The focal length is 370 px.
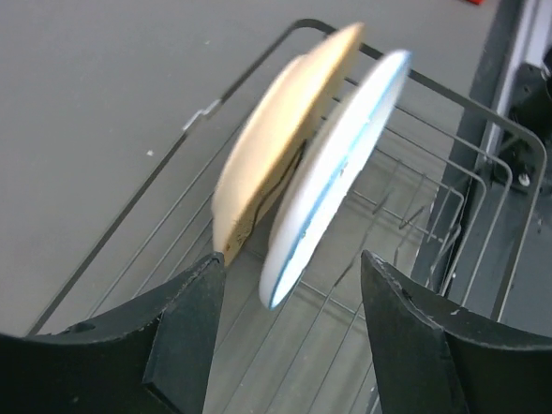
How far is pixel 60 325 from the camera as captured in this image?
0.32m

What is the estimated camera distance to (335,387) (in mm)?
319

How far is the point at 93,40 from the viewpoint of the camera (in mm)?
448

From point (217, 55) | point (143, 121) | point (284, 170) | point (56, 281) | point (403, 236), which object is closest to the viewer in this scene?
point (284, 170)

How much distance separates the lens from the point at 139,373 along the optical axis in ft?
0.23

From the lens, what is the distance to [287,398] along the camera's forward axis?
0.31m

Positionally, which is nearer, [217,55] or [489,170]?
[489,170]

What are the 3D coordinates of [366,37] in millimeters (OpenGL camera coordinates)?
(122, 226, -487)

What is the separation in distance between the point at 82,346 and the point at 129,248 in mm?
320

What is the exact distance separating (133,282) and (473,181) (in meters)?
0.38

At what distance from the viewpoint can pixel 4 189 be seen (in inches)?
14.42

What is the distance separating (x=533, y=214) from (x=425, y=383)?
414mm

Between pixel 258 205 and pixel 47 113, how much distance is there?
0.32m

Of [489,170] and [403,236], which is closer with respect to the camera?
[403,236]

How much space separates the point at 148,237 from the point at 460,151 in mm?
364

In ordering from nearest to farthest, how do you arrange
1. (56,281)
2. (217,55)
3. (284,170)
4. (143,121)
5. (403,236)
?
(284,170)
(56,281)
(403,236)
(143,121)
(217,55)

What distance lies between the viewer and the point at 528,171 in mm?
410

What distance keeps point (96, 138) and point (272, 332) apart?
0.899 feet

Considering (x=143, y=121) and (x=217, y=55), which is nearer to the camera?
(x=143, y=121)

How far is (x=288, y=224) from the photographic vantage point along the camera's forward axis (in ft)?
0.61

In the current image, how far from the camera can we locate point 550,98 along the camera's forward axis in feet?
1.26

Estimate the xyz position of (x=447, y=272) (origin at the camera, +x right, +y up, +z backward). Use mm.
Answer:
(176, -67, -367)

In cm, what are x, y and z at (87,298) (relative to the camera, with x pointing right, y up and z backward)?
(-17.0, -8.3, -33.3)
